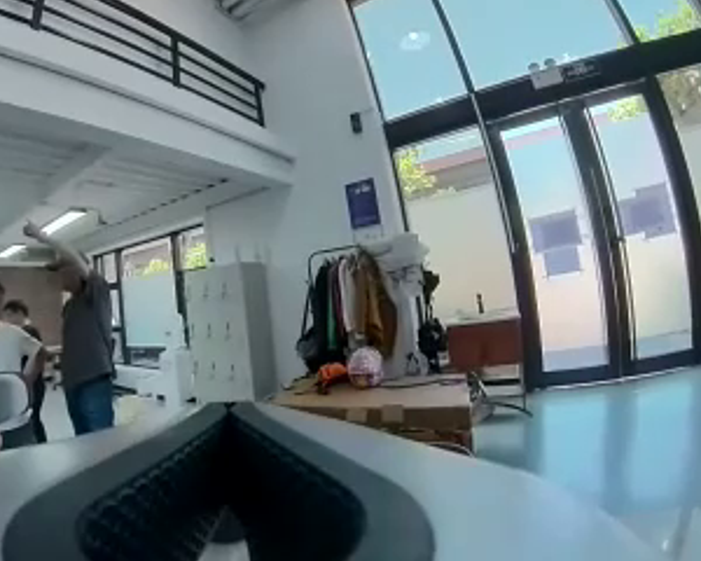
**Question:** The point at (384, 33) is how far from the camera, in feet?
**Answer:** 11.0

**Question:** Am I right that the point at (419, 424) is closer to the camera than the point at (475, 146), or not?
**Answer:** yep

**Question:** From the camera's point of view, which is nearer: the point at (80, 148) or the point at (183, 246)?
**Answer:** point at (80, 148)

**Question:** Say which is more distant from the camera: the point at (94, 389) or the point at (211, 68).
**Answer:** point at (211, 68)

